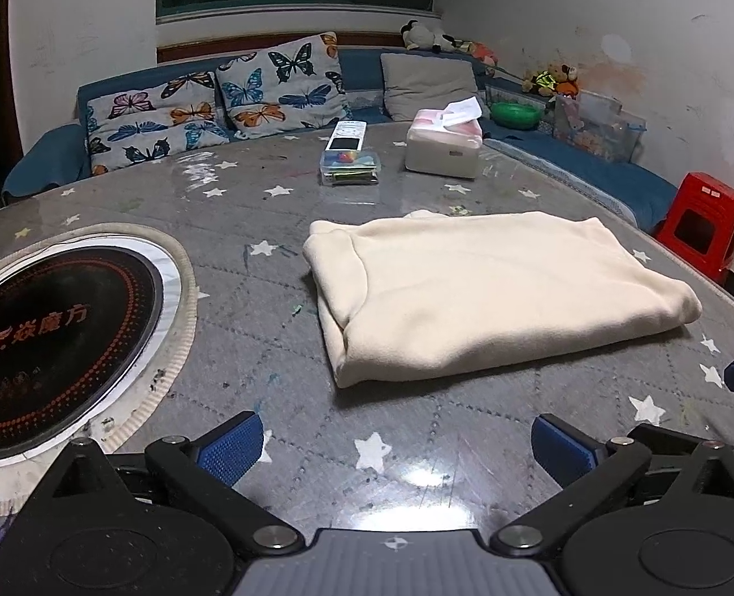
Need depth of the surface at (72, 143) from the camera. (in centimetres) The surface at (72, 143) sits about 125.2 centimetres away.
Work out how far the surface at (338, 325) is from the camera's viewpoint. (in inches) 9.4 inches, roughly.
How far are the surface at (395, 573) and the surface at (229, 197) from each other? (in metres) approx 0.418 metres
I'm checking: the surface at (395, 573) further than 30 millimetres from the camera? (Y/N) Y
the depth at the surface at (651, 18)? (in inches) I'd say 53.5 inches.
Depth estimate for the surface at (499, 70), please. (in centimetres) 234.3 centimetres, roughly.
